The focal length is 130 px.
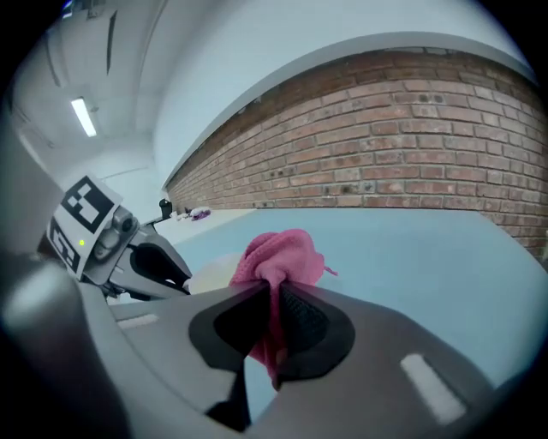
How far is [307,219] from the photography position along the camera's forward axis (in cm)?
50.3

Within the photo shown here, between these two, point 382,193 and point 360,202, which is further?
point 360,202

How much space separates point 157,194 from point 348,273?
4048 mm

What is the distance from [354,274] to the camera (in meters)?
0.20

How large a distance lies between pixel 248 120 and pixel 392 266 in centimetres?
94.1

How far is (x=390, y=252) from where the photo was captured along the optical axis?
8.49 inches

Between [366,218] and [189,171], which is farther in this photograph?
[189,171]

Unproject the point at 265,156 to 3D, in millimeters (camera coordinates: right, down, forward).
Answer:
(-61, -363, 710)

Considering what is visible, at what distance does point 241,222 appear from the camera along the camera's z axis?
64.1cm

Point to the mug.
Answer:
(211, 273)

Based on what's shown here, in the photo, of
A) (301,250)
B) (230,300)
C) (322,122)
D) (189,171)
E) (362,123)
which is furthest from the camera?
(189,171)

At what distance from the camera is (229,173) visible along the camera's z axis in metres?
0.96

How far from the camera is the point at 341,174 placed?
51.2 centimetres

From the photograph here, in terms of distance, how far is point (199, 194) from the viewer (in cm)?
143.9

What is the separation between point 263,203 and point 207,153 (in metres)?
0.79

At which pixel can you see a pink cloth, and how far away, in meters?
(278, 260), 0.106 meters

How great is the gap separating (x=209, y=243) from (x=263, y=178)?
1.631 ft

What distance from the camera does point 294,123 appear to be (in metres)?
0.55

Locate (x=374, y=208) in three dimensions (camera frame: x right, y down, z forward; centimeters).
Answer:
(40.6, -4.3, 46.3)
